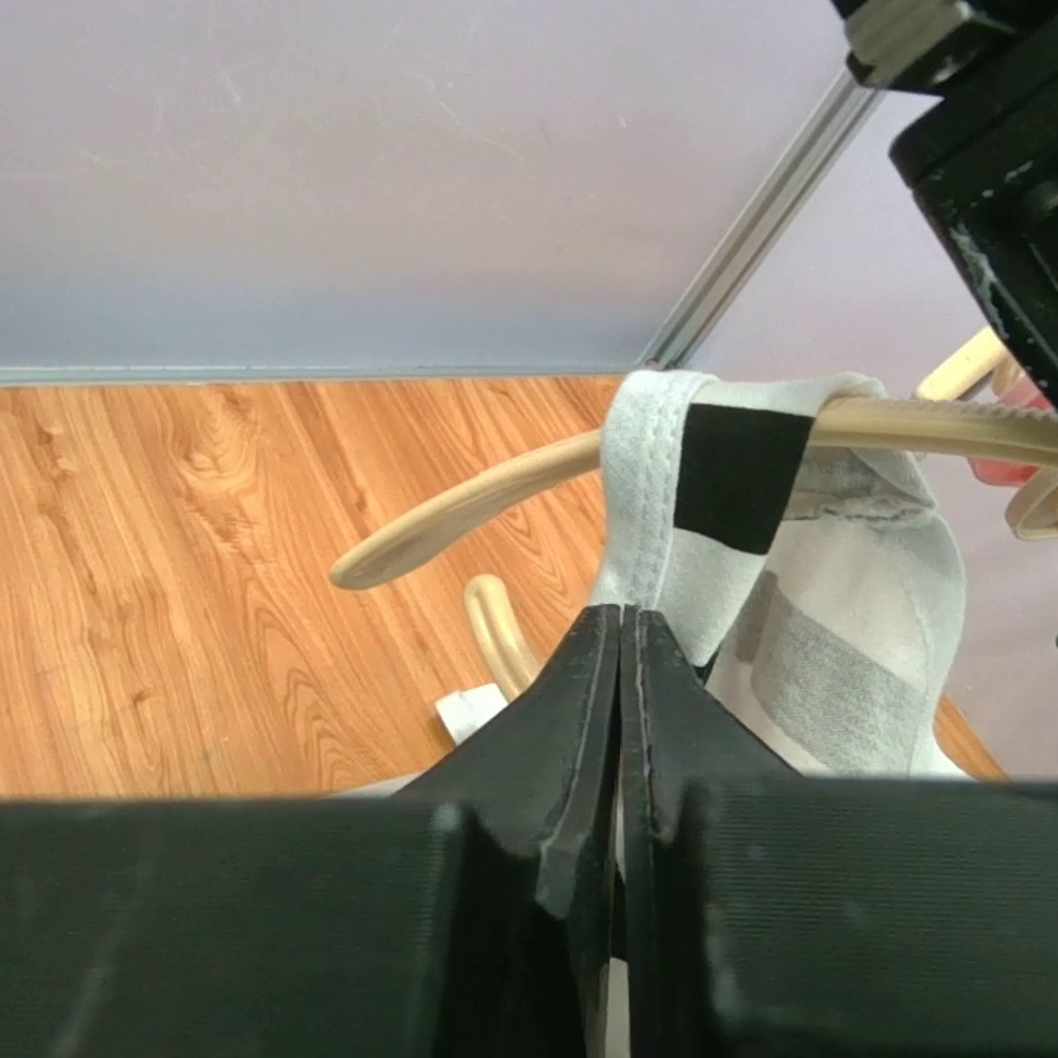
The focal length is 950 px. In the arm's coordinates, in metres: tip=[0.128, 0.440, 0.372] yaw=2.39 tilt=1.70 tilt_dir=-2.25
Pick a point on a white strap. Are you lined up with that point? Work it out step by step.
White strap: at (695, 487)
Going straight down, the gripper lands at: (614, 634)
Offset right in the picture ≈ -0.001 m
Offset up in the picture ≈ 0.006 m
Picture right, in the arm's axes = (cos(yaw), sin(yaw)) = (cos(2.39), sin(2.39)) = (-0.731, 0.683)
Picture up, in the arm's axes = (-sin(yaw), cos(yaw)) = (-0.683, -0.731)
Move = offset right · picture right + offset up · picture up = -0.001 · (-0.731, 0.683) + 0.006 · (-0.683, -0.731) = (-0.003, -0.005) m
Goal = tip + move = (0.128, 0.440) + (-0.003, -0.005) = (0.125, 0.435) m
Distance to move = √((-0.003)² + (-0.005)²) = 0.006 m
Lined up (within 0.02 m)? 0.006 < 0.02, so yes
